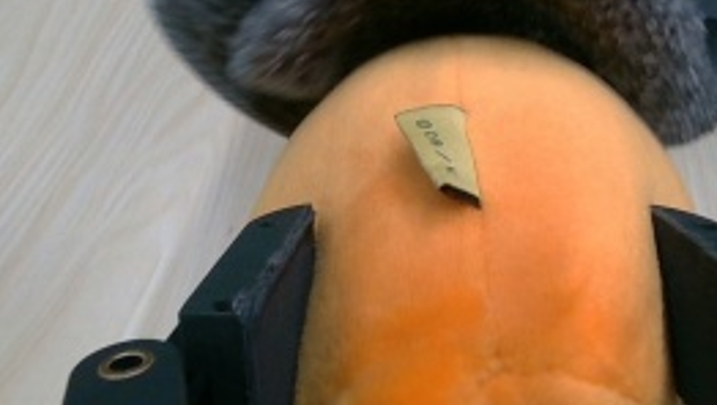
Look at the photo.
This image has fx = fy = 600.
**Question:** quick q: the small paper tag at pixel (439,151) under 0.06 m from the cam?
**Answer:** No.

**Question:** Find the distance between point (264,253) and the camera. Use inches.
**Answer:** Around 3.1 in.

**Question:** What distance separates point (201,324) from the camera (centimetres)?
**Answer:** Around 6.7 cm.

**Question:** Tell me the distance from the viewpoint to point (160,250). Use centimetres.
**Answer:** Around 24.0 cm.

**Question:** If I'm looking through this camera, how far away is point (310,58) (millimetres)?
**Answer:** Around 137 mm.

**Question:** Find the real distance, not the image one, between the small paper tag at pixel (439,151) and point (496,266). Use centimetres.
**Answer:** Around 1.8 cm.

